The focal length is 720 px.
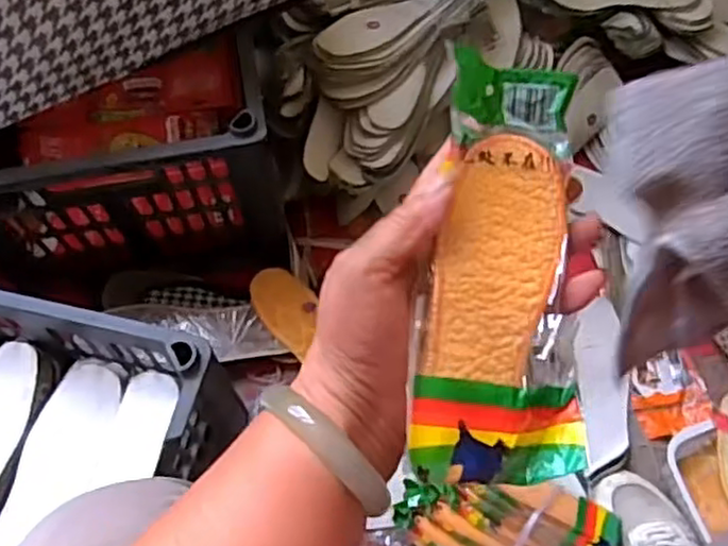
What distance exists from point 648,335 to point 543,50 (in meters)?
0.705

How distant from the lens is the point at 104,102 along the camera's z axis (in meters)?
0.943

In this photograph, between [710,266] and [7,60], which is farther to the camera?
[7,60]

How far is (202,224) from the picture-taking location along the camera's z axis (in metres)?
0.838

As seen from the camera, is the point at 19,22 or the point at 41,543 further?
the point at 19,22

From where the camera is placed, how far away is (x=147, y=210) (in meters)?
0.774

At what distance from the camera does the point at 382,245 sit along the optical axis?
30.0 cm

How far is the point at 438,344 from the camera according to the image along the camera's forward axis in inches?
12.25

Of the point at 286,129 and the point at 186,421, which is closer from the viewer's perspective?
the point at 186,421

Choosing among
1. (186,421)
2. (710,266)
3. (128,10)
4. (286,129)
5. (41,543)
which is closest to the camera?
(710,266)

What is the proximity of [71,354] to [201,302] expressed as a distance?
20.0 centimetres

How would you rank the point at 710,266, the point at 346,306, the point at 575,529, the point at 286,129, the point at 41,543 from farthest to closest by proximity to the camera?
1. the point at 286,129
2. the point at 575,529
3. the point at 41,543
4. the point at 346,306
5. the point at 710,266

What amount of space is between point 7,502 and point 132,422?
12.2 centimetres

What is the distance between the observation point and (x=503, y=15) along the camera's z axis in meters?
0.923

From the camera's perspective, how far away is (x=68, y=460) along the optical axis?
629 millimetres

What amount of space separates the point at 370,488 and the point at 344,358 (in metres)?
0.057

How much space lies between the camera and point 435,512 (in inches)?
28.58

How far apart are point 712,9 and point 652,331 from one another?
2.655 feet

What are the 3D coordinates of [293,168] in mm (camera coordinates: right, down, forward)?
(-87, -130, 892)

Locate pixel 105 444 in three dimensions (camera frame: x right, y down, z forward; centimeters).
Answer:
(-22.6, 15.0, 62.9)

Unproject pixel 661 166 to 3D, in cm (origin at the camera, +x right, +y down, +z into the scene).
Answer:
(11.7, -4.2, 28.4)

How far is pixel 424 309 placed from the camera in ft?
1.019

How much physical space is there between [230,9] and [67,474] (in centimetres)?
45.6
